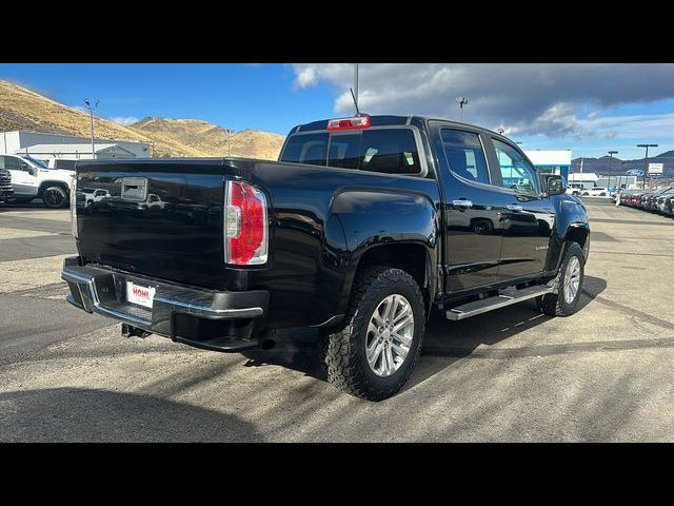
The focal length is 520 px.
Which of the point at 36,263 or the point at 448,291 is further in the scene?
the point at 36,263

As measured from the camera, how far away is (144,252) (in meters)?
3.15

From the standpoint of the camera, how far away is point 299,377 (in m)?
3.89

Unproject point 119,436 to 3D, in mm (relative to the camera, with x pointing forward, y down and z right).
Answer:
(2928, 1039, -1229)

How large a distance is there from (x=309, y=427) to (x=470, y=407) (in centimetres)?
109

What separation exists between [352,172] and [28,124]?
291 ft

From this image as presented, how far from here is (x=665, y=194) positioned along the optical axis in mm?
26953

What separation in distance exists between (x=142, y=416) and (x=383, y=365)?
158cm

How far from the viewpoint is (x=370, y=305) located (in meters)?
3.31

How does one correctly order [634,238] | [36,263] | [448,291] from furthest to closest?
[634,238] > [36,263] > [448,291]

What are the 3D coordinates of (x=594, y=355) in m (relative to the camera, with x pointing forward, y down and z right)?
(4.51, 0.89, 2.24)

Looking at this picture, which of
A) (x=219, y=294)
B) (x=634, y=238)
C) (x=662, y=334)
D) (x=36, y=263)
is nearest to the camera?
(x=219, y=294)

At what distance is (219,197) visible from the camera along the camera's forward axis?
2.70 metres

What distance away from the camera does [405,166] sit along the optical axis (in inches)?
164

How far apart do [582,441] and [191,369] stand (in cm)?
275

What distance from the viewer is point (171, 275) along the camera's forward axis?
302 centimetres

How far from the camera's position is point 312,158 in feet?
16.2

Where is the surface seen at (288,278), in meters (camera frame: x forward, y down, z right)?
(2.84, 0.14, -0.27)

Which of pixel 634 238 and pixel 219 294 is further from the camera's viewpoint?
pixel 634 238

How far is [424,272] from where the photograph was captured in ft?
12.6

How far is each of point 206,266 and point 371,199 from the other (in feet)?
3.66

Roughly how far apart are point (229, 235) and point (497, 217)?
9.04ft

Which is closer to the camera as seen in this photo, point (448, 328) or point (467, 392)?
point (467, 392)
